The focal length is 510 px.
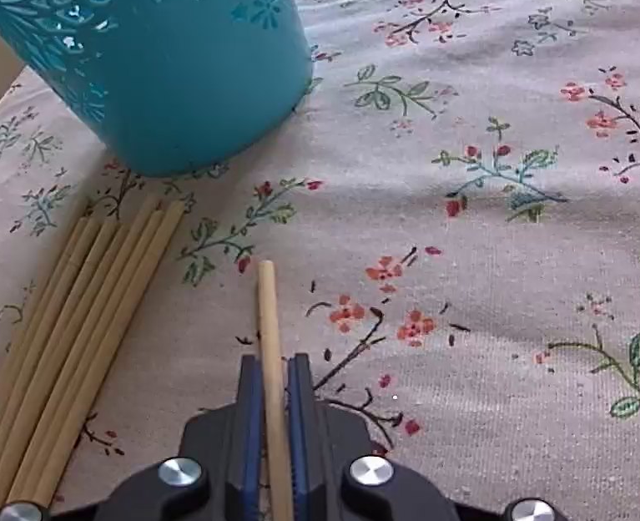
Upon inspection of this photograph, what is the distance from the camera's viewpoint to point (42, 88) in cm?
29.9

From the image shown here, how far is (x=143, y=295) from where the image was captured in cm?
16.4

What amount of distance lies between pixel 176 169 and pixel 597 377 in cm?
16.3

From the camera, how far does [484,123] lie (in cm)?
16.0

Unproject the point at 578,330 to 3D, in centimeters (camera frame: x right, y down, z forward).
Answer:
(6.3, 1.7, 11.3)

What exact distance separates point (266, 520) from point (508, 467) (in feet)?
0.19

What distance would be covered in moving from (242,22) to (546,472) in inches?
6.27

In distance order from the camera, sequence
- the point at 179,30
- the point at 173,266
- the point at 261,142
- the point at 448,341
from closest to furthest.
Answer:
the point at 448,341, the point at 179,30, the point at 173,266, the point at 261,142

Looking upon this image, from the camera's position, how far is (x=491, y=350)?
11.8cm

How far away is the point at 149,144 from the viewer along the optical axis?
0.18 metres

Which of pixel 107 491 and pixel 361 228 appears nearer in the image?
pixel 107 491

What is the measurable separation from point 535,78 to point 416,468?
13.6cm

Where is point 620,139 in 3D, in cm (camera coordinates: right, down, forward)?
(9.5, -3.7, 13.8)

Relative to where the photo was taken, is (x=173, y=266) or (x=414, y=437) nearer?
(x=414, y=437)

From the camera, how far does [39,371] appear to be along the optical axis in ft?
0.51

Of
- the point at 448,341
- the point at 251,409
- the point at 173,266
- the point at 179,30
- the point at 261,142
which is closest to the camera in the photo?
the point at 251,409

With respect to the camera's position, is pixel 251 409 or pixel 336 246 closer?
pixel 251 409

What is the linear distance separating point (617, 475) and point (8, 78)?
1.54 meters

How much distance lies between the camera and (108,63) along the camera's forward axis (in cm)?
14.7

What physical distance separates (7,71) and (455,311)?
1.48 m

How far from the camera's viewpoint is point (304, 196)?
0.17m

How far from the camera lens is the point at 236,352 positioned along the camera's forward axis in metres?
0.14

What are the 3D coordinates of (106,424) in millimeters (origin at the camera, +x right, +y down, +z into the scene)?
(-63, 50, 139)
